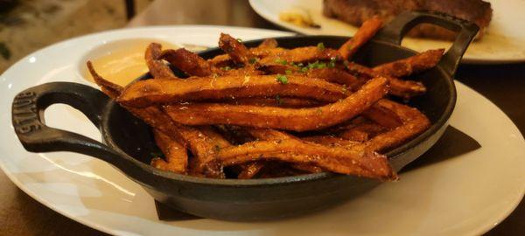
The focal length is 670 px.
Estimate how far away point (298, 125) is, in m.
0.321
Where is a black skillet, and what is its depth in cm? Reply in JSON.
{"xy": [240, 194], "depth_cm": 29.1}
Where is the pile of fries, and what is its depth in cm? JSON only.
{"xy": [276, 107], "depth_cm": 32.7}
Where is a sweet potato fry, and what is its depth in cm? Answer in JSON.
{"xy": [227, 89], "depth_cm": 32.6}
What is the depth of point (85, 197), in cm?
34.7
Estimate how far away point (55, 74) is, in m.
0.473
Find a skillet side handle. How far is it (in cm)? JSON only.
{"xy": [57, 136], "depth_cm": 28.2}
